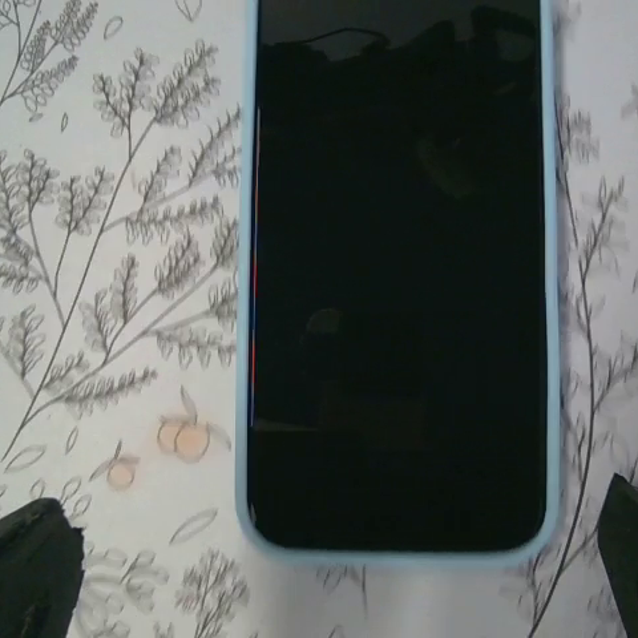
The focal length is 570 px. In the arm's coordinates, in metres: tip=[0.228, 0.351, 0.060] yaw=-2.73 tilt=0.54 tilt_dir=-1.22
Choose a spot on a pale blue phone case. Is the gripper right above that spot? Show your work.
Pale blue phone case: at (390, 558)
Going straight down, the gripper lands at: (347, 478)
Gap right in the image ≈ 0.010 m
Gap up in the image ≈ -0.021 m
Image right, in the arm's axes = (cos(yaw), sin(yaw)) = (cos(-2.73), sin(-2.73)) = (-0.916, -0.400)
Image up, in the arm's axes = (-sin(yaw), cos(yaw)) = (0.400, -0.916)
Move = gap right * image right + gap up * image up = 0.010 * (-0.916, -0.400) + (-0.021) * (0.400, -0.916) = (-0.018, 0.015) m
Target = tip + move = (0.228, 0.351) + (-0.018, 0.015) = (0.210, 0.366) m
Length of the move = sqrt((-0.018)^2 + 0.015^2) = 0.023 m
Lined up (within 0.02 m)? 0.023 >= 0.02, so no
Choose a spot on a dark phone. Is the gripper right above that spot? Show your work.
Dark phone: at (398, 392)
Going straight down, the gripper lands at: (347, 478)
Gap right in the image ≈ 0.012 m
Gap up in the image ≈ 0.021 m
Image right, in the arm's axes = (cos(yaw), sin(yaw)) = (cos(-2.73), sin(-2.73)) = (-0.916, -0.400)
Image up, in the arm's axes = (-sin(yaw), cos(yaw)) = (0.400, -0.916)
Move = gap right * image right + gap up * image up = 0.012 * (-0.916, -0.400) + 0.021 * (0.400, -0.916) = (-0.003, -0.024) m
Target = tip + move = (0.228, 0.351) + (-0.003, -0.024) = (0.225, 0.327) m
Length of the move = sqrt((-0.003)^2 + (-0.024)^2) = 0.024 m
Lined up (within 0.02 m)? 0.024 >= 0.02, so no
